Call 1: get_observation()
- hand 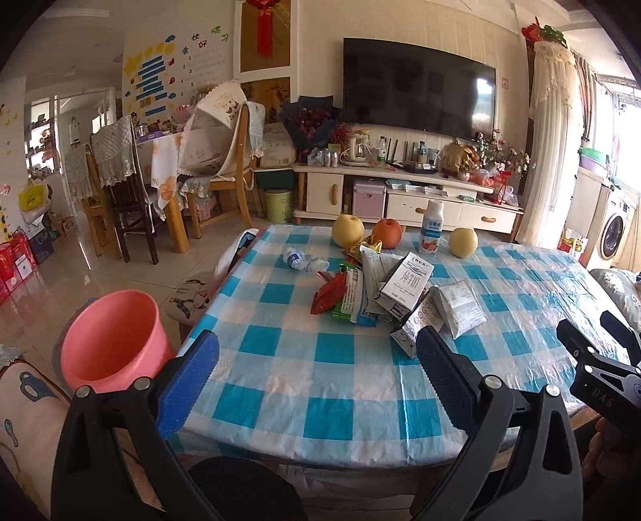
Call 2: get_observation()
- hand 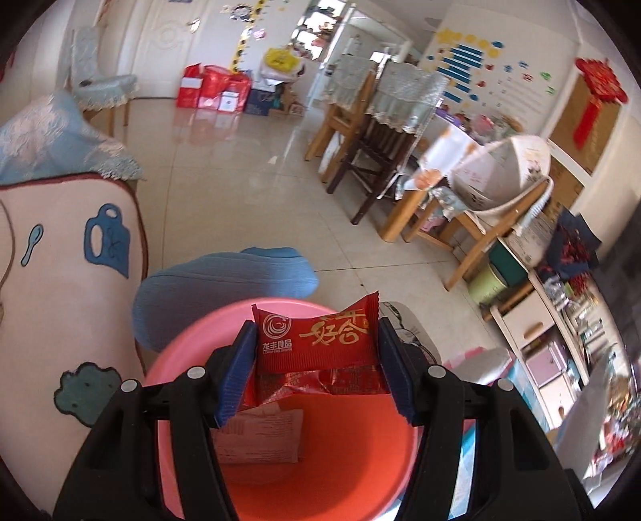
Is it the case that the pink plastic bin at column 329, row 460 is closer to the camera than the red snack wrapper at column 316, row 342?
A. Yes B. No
B
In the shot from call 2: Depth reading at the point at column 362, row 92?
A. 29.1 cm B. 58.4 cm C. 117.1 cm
C
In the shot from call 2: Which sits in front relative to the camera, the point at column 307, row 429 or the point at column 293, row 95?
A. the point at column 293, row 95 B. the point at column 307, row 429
B
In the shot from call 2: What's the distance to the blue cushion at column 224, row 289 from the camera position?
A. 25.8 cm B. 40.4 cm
A
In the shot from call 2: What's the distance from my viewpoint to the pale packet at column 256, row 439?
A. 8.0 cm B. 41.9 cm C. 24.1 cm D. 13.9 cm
C
